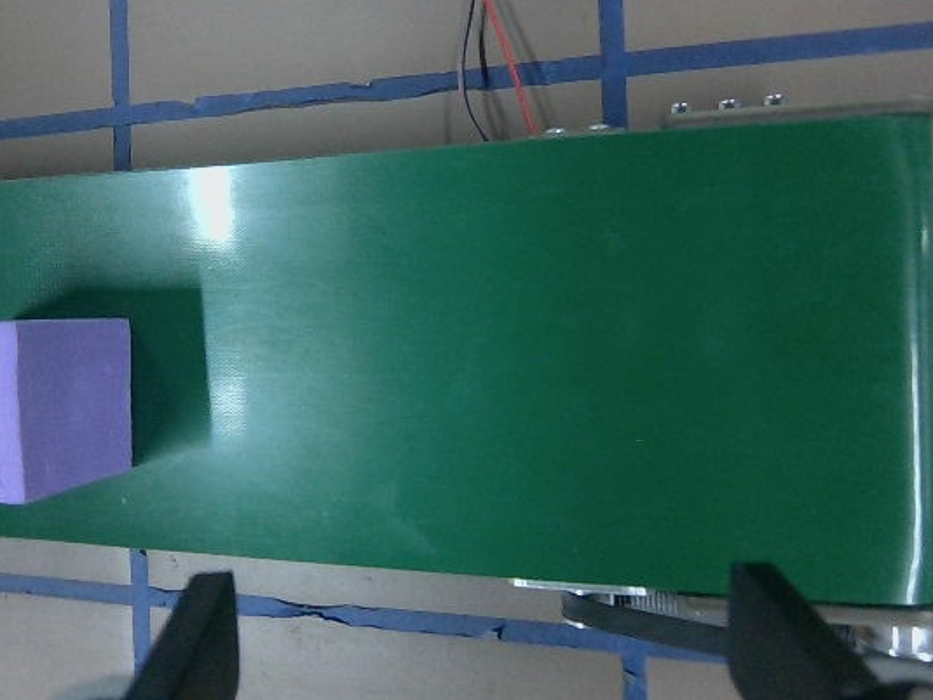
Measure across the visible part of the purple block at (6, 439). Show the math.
Actual span ≈ 6.3 cm
Edges: (4, 322), (8, 505)
Span in the image = √((8 − 4)² + (505 − 322)²) = 183 px
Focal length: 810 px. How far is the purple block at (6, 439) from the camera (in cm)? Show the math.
Depth = focal length × actual span ÷ span in the image = 810 × 6.3 ÷ 183 = 27.9 cm
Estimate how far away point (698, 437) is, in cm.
26.1
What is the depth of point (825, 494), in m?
0.251
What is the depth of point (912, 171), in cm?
24.2
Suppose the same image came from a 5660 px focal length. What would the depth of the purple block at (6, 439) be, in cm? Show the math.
Depth = focal length × actual span ÷ span in the image = 5660 × 6.3 ÷ 183 = 194.9 cm
